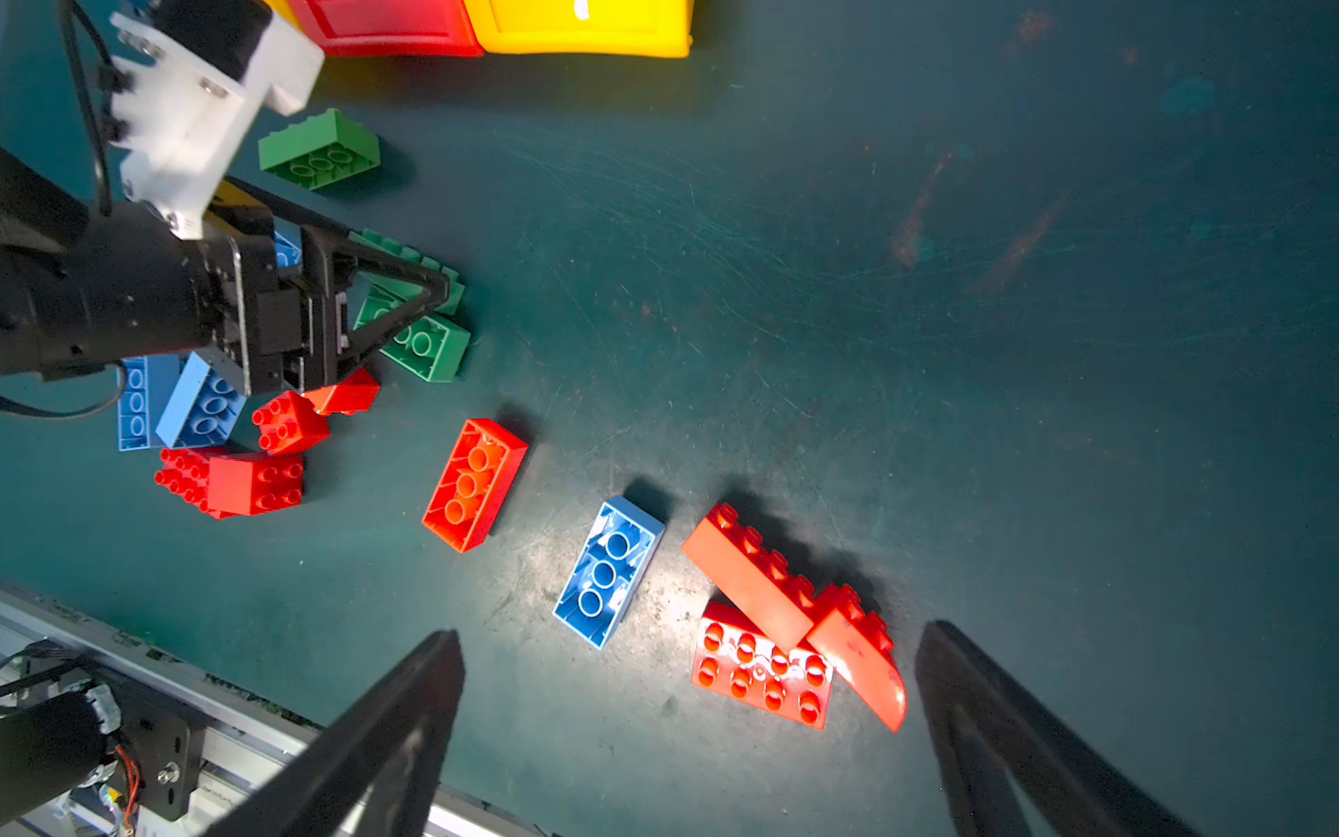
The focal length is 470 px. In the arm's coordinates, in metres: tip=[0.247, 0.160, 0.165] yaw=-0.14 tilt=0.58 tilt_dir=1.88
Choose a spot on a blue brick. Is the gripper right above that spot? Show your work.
Blue brick: at (621, 542)
Where the gripper would land: (745, 510)
Gap right in the image ≈ -0.063 m
Gap up in the image ≈ -0.016 m
Image right, in the arm's axes = (cos(yaw), sin(yaw)) = (cos(-0.14), sin(-0.14)) = (0.990, -0.140)
Image up, in the arm's axes = (-sin(yaw), cos(yaw)) = (0.140, 0.990)
Move = gap right * image right + gap up * image up = -0.063 * (0.990, -0.140) + (-0.016) * (0.140, 0.990) = (-0.065, -0.007) m
Target = tip + move = (0.247, 0.160) + (-0.065, -0.007) = (0.182, 0.153) m
Length of the move = sqrt((-0.065)^2 + (-0.007)^2) = 0.065 m
Lined up (within 0.02 m)? 0.065 >= 0.02, so no
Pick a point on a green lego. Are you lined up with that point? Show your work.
Green lego: at (323, 149)
Where the gripper would land: (745, 510)
Gap right in the image ≈ -0.258 m
Gap up in the image ≈ 0.201 m
Image right, in the arm's axes = (cos(yaw), sin(yaw)) = (cos(-0.14), sin(-0.14)) = (0.990, -0.140)
Image up, in the arm's axes = (-sin(yaw), cos(yaw)) = (0.140, 0.990)
Move = gap right * image right + gap up * image up = -0.258 * (0.990, -0.140) + 0.201 * (0.140, 0.990) = (-0.227, 0.235) m
Target = tip + move = (0.247, 0.160) + (-0.227, 0.235) = (0.020, 0.395) m
Length of the move = sqrt((-0.227)^2 + 0.235^2) = 0.327 m
Lined up (within 0.02 m)? 0.327 >= 0.02, so no
